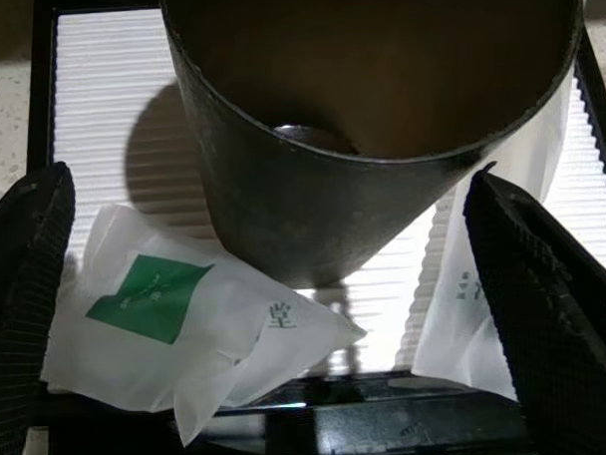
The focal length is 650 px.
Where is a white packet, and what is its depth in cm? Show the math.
Pixel: (183, 333)
Opposite edges: (169, 407), (236, 259)
Size in pixels = √((236 - 169)² + (407 - 259)²) = 162 px
True size ≈ 4.6 cm
Depth = focal length × true size / size in pixels = 650 × 4.6 / 162 = 18.5 cm
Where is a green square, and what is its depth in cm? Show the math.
Pixel: (144, 308)
Opposite edges: (135, 332), (160, 259)
Size in pixels = √((160 - 135)² + (332 - 259)²) = 77 px
True size ≈ 2.4 cm
Depth = focal length × true size / size in pixels = 650 × 2.4 / 77 = 20.3 cm
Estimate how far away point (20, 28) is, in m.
0.324
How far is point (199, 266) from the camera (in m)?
0.192
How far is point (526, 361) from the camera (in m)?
0.093
